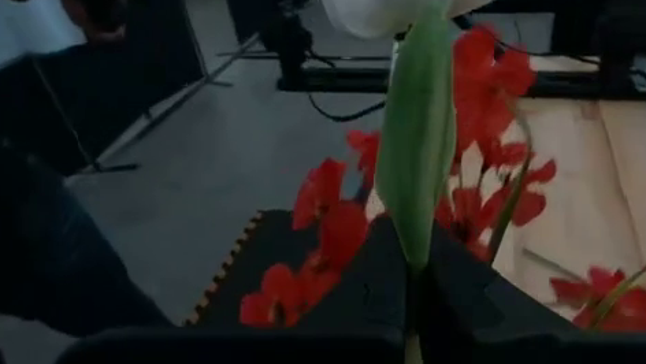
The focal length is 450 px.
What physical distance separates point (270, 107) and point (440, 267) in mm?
2829

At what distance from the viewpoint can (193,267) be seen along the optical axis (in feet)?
6.14

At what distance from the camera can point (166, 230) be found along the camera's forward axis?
208.0 cm

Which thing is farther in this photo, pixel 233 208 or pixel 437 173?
pixel 233 208

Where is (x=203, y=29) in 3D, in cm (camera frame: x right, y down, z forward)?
(-101.2, -130.2, 383.8)

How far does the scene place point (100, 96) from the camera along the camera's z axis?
2.60 m

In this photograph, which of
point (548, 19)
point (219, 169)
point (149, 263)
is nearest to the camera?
point (548, 19)

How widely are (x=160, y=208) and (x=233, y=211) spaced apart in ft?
1.24

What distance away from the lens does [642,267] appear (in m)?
0.46

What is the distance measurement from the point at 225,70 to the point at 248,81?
0.34 m

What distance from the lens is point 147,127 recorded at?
2.90m

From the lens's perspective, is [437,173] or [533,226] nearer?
[437,173]

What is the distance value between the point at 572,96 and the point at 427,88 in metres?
0.80

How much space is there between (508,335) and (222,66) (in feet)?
11.98

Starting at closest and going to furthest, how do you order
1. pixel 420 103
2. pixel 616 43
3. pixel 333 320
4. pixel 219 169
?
pixel 333 320, pixel 420 103, pixel 616 43, pixel 219 169

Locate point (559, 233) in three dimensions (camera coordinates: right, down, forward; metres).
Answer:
(0.288, 0.063, 0.521)

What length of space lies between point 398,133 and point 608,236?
1.752 feet

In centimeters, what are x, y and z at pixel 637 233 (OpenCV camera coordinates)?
(37.5, 6.2, 49.8)

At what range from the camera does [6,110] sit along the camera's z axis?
2.25 metres

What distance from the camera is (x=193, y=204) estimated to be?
86.49 inches

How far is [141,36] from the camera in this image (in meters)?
2.73

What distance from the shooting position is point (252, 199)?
7.059 feet

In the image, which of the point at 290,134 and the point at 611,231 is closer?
the point at 611,231
